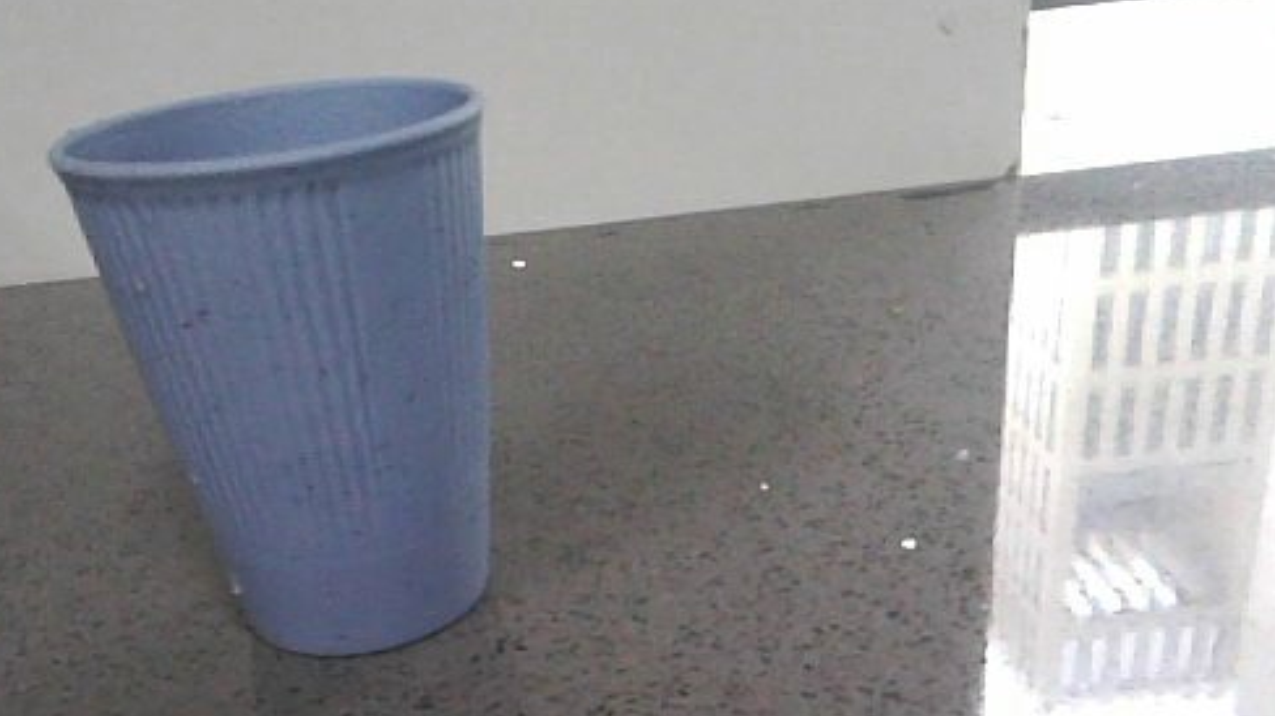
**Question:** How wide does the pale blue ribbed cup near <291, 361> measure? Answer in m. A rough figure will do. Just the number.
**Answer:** 0.07

